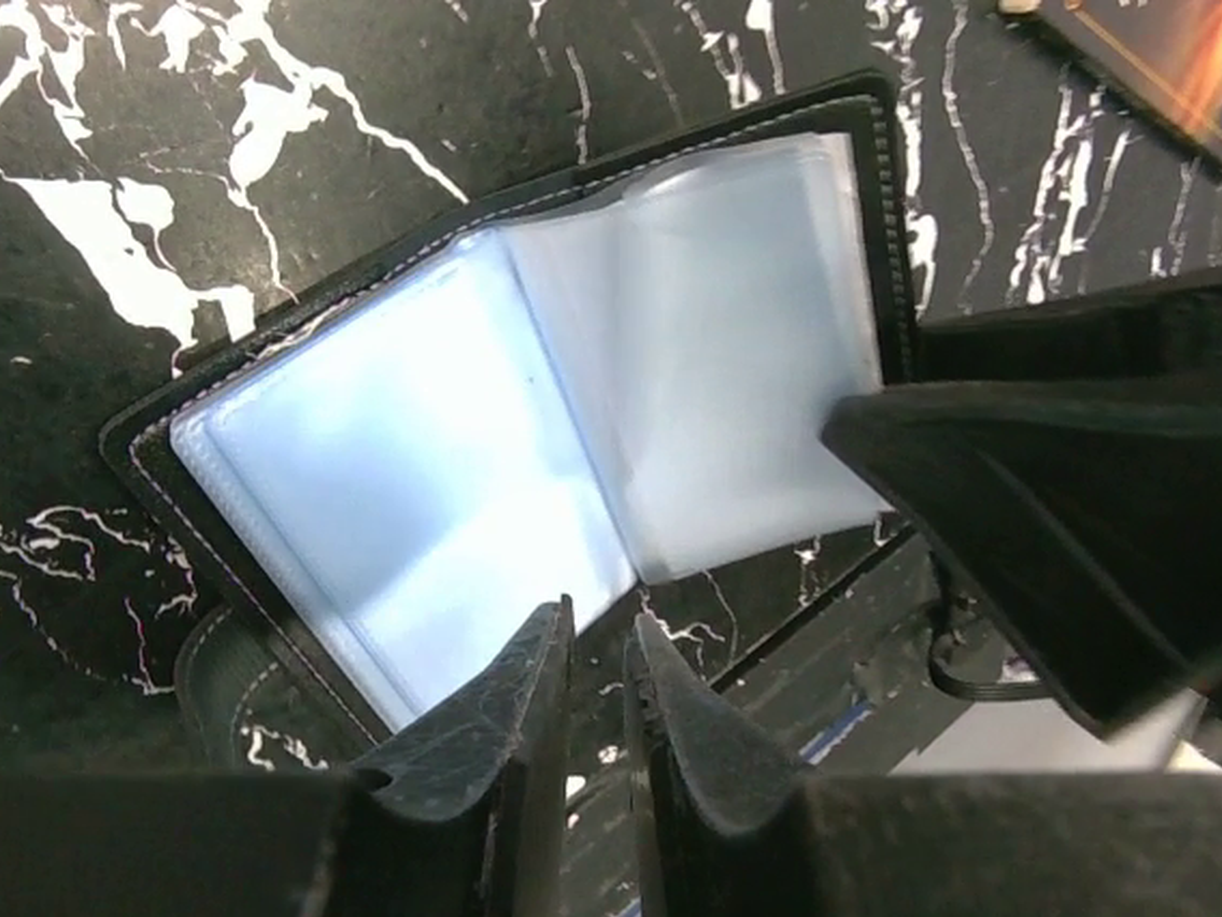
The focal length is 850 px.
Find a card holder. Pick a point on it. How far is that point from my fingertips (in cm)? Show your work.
Where the fingertips would meet: at (595, 630), depth ≈ 14.9 cm
Card holder: at (538, 489), depth ≈ 18.6 cm
Ahead = object depth - fingertip depth = 18.6 - 14.9 = 3.7 cm
Right of the fingertips ≈ -1.3 cm
Down from the fingertips ≈ -2.6 cm
Straight-line distance = √(ahead² + right² + down²) = √(3.7² + (-1.3)² + (-2.6)²) = 4.7 cm
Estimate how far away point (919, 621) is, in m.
0.34
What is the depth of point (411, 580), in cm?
17.4
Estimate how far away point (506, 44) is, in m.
0.16
